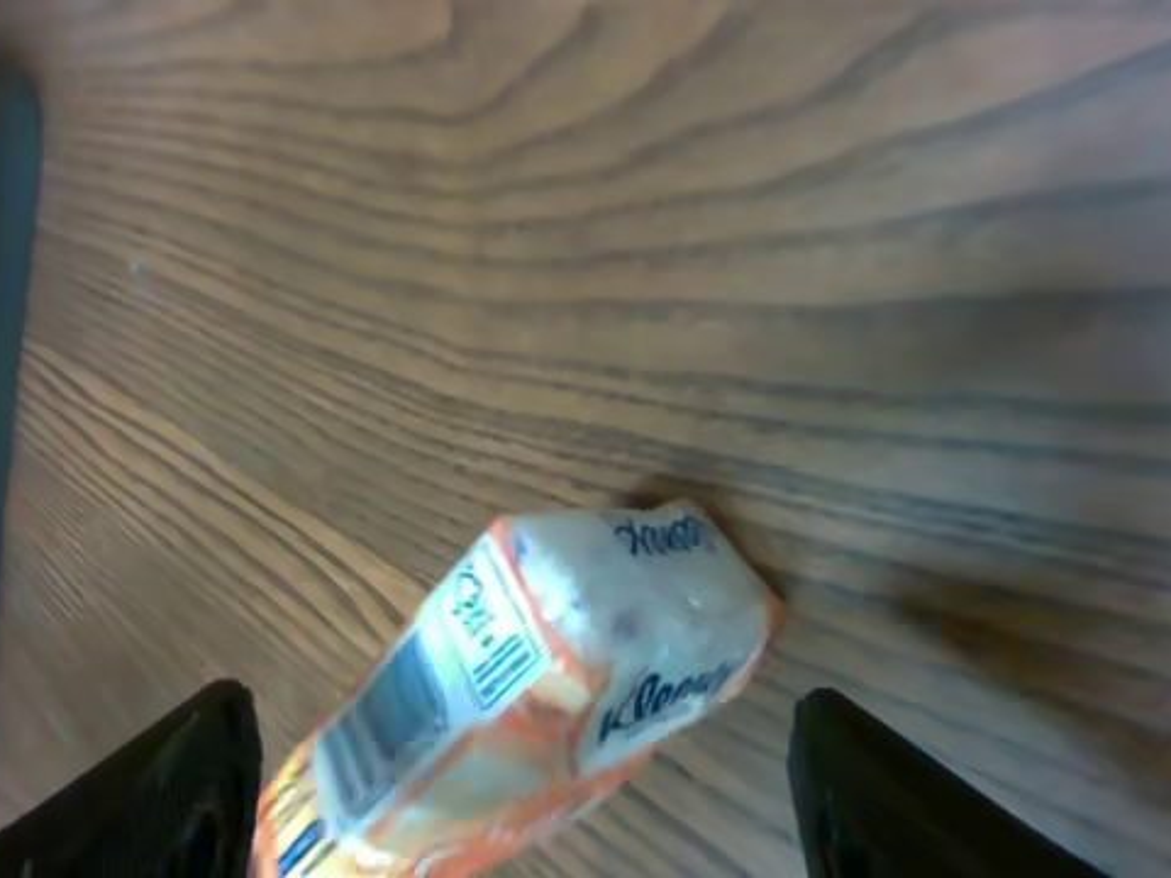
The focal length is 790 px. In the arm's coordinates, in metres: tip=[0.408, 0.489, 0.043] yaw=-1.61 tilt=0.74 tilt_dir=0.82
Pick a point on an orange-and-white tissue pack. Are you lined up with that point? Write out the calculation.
Orange-and-white tissue pack: pixel (591, 625)
Where the gripper would land if lowered straight down: (542, 726)
Offset right in the image ≈ 0.007 m
Offset up in the image ≈ 0.013 m
Image right, in the arm's axes = (cos(yaw), sin(yaw)) = (cos(-1.61), sin(-1.61)) = (-0.039, -0.999)
Image up, in the arm's axes = (-sin(yaw), cos(yaw)) = (0.999, -0.039)
Move = offset right * image right + offset up * image up = 0.007 * (-0.039, -0.999) + 0.013 * (0.999, -0.039) = (0.013, -0.007) m
New position = tip + move = (0.408, 0.489) + (0.013, -0.007) = (0.421, 0.482) m
Distance to move = sqrt(0.013^2 + (-0.007)^2) = 0.015 m
Lined up (within 0.02 m)? 0.015 < 0.02, so yes
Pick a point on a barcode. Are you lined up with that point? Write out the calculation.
Barcode: pixel (391, 723)
Where the gripper would land if lowered straight down: (542, 726)
Offset right in the image ≈ -0.018 m
Offset up in the image ≈ -0.002 m
Image right, in the arm's axes = (cos(yaw), sin(yaw)) = (cos(-1.61), sin(-1.61)) = (-0.039, -0.999)
Image up, in the arm's axes = (-sin(yaw), cos(yaw)) = (0.999, -0.039)
Move = offset right * image right + offset up * image up = -0.018 * (-0.039, -0.999) + (-0.002) * (0.999, -0.039) = (-0.001, 0.018) m
New position = tip + move = (0.408, 0.489) + (-0.001, 0.018) = (0.407, 0.507) m
Distance to move = sqrt((-0.001)^2 + 0.018^2) = 0.018 m
Lined up (within 0.02 m)? 0.018 < 0.02, so yes
